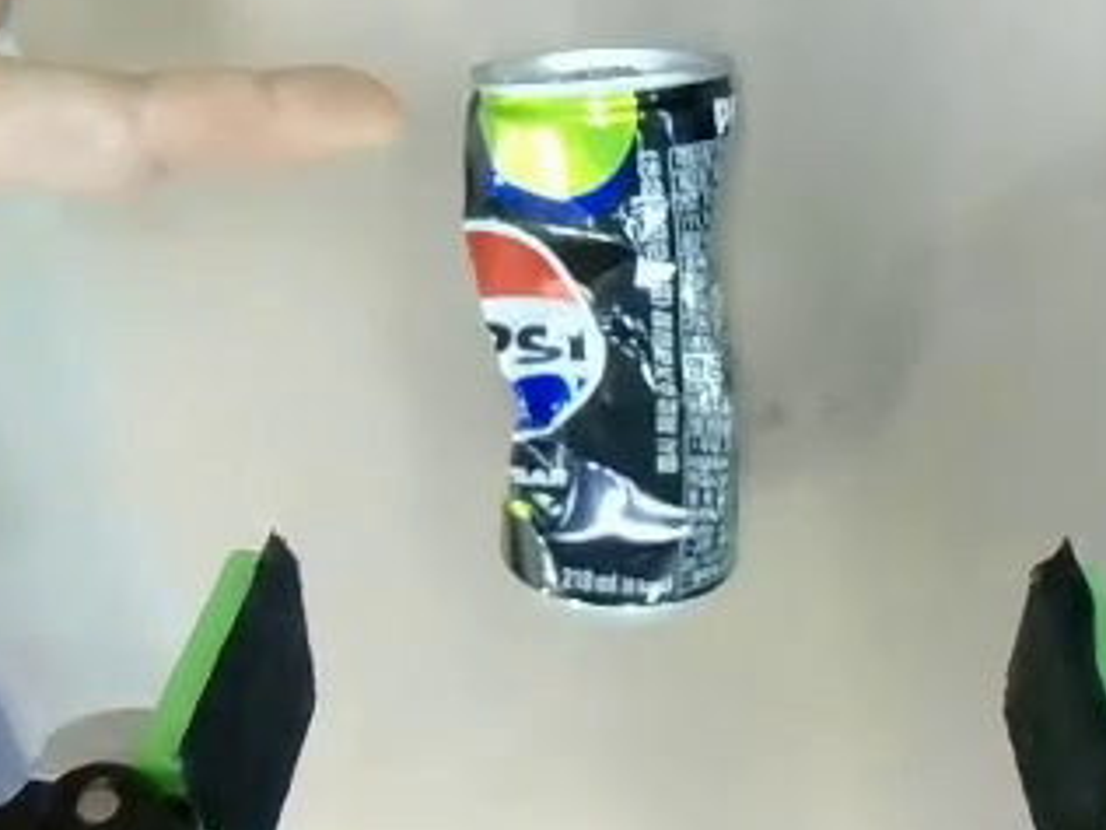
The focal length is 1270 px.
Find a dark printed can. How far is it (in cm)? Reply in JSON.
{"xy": [607, 330], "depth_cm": 25.3}
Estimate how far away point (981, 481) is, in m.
0.30
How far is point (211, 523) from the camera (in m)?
0.32
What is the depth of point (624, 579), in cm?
27.1
